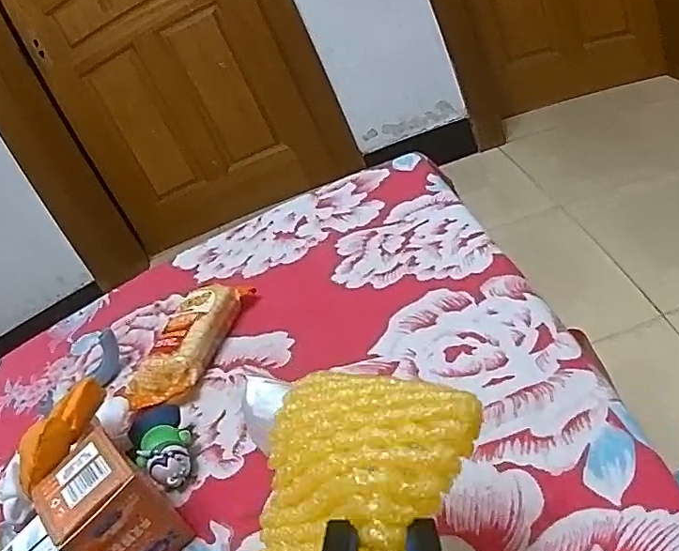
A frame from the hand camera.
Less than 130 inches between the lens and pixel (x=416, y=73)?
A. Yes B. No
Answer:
A. Yes
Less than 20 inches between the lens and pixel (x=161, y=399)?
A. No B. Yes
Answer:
B. Yes
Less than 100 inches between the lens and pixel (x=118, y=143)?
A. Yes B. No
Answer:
A. Yes
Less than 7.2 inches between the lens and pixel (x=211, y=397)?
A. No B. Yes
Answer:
A. No
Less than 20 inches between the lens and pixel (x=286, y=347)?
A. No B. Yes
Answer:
B. Yes
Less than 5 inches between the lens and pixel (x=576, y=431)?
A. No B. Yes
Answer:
A. No
